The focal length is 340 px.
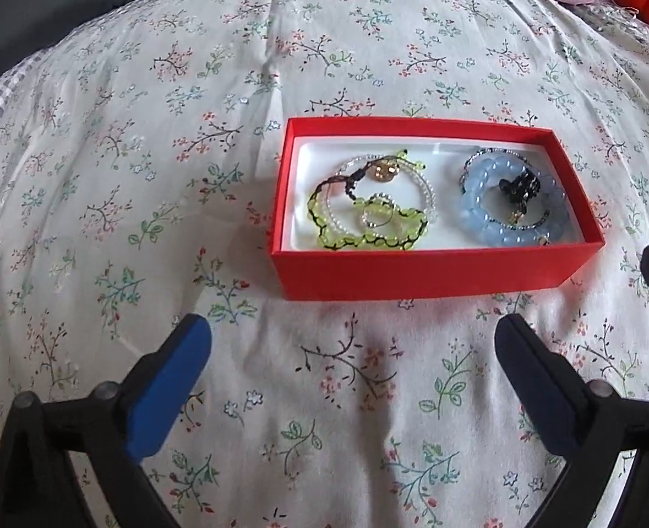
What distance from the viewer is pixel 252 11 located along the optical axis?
1.000 ft

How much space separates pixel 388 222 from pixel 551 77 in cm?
29.9

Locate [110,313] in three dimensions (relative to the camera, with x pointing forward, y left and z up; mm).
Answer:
(191, 142, -36)

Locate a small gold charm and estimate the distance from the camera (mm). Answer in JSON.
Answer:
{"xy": [385, 171], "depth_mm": 188}

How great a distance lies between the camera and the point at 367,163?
0.595ft

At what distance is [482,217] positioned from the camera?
168 millimetres

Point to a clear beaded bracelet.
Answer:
[423, 189]

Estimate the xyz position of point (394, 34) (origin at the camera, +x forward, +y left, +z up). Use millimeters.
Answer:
(286, -69, 234)

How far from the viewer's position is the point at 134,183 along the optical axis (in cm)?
24.2

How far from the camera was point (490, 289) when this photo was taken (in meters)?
0.179

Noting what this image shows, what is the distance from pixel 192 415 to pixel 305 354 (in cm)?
7.4

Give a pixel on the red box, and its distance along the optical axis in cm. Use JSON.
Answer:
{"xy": [436, 270], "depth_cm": 15.7}

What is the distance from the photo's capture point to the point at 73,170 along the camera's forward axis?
0.860ft

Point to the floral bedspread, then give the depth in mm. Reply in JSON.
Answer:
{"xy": [365, 40], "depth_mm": 285}

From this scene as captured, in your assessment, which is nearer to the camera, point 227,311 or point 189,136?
point 227,311

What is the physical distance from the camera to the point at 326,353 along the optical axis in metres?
0.179

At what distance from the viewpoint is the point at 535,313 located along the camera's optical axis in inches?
7.00

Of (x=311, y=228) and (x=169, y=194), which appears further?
(x=169, y=194)

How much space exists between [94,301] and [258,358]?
0.416 feet

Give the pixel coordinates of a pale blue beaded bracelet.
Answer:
(517, 211)

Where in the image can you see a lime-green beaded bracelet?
(365,237)

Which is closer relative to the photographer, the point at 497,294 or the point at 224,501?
the point at 224,501

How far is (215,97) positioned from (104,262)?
0.175 m
